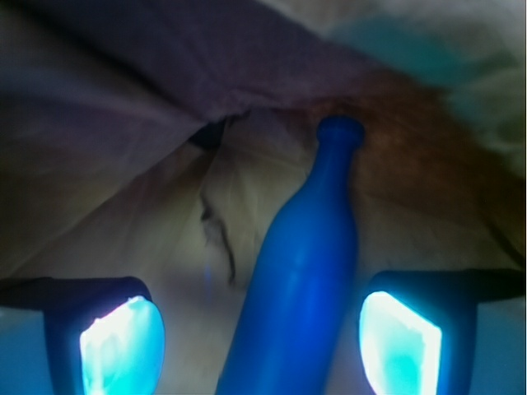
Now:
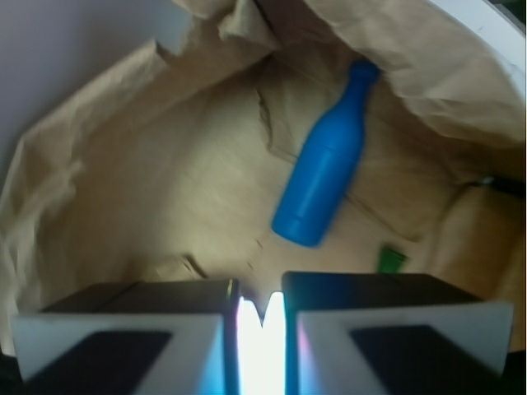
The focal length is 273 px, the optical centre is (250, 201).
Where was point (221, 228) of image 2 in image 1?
out of view
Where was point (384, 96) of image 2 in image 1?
[396, 168]
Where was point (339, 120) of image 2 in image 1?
[338, 223]
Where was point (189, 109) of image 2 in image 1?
[104, 238]
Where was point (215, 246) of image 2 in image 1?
out of view
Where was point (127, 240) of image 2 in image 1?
out of view
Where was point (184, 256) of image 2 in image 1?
out of view
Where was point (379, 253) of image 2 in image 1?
out of view
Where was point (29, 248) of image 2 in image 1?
out of view
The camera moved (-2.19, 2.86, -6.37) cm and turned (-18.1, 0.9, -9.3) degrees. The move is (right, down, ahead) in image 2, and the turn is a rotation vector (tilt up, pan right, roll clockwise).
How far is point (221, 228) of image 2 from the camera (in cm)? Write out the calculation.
In image 1: out of view, so can't triangulate
Depth ≈ 18.9 cm
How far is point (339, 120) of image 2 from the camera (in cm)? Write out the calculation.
In image 1: (338, 223)
Lens distortion: small
Corrected for the turn = (338, 223) rotated by (18.1, -0.9, 9.3) degrees = (337, 150)
Shift in y = 150 - 120 = 30 px
Pixels from centre = 150 - 201 = -51 px
Depth = (focal length * move down - pixels from centre * move ahead) / shift = (273 * 2.86 - (-51) * (-6.37)) / 30 = (780.78 - 324.87) / 30 = 455.91 / 30 = 15.2 cm
